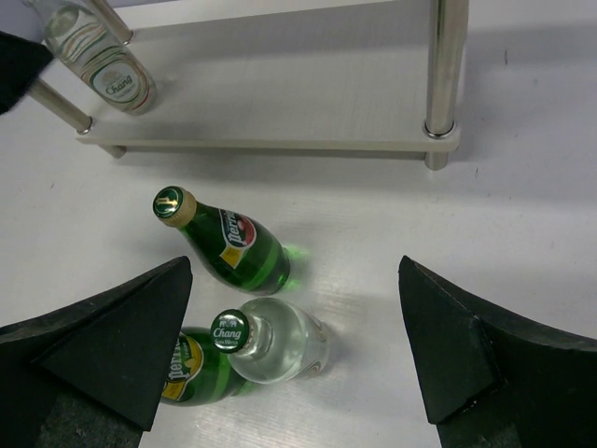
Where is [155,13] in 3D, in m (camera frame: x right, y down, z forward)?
(-0.276, -0.382, 0.665)

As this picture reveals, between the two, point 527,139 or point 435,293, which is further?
point 527,139

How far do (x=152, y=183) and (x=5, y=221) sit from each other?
0.886ft

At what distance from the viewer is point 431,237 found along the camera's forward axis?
382mm

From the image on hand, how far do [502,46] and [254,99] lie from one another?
30.8 cm

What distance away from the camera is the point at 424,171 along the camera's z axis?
410 millimetres

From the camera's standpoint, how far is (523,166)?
0.38 meters

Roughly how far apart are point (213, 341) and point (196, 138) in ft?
0.92

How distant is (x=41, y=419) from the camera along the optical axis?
0.07 meters

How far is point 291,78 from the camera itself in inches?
16.85

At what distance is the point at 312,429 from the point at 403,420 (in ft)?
0.28

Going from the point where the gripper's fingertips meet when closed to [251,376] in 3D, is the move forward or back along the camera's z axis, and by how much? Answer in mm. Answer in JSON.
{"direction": "forward", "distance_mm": 113}

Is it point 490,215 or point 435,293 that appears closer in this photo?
point 435,293

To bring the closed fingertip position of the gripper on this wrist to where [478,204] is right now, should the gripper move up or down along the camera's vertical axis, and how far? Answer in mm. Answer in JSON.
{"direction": "up", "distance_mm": 36}

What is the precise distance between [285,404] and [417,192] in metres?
0.26

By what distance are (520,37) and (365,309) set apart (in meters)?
0.38

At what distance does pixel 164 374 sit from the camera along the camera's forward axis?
12.3 cm

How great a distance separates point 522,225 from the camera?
361mm

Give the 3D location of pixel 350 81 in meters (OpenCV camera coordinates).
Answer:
(0.049, -0.155, 0.403)

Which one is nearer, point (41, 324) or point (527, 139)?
point (41, 324)

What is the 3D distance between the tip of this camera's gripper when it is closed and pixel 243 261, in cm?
17.7

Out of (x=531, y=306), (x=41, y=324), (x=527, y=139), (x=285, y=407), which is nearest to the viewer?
(x=41, y=324)

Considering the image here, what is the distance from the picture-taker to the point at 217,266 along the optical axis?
0.31 m

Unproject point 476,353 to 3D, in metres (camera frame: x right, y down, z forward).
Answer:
(0.037, 0.028, 0.079)

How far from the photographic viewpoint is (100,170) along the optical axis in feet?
1.82

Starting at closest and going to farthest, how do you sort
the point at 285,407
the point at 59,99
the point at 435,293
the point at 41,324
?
the point at 41,324, the point at 435,293, the point at 285,407, the point at 59,99

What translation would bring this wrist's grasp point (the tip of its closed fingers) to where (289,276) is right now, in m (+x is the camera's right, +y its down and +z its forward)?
(-0.013, 0.042, 0.259)
